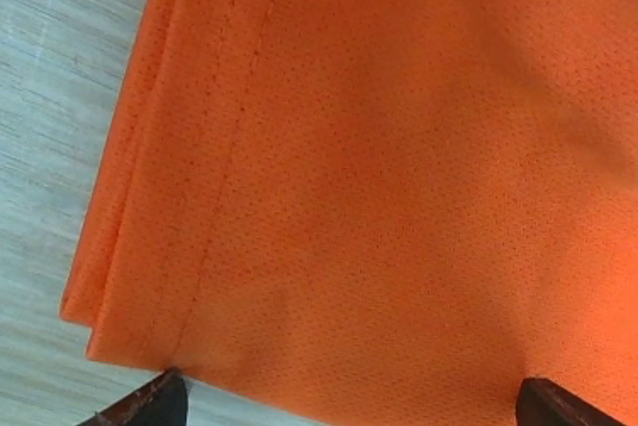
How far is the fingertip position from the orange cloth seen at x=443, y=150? 5.6 cm.
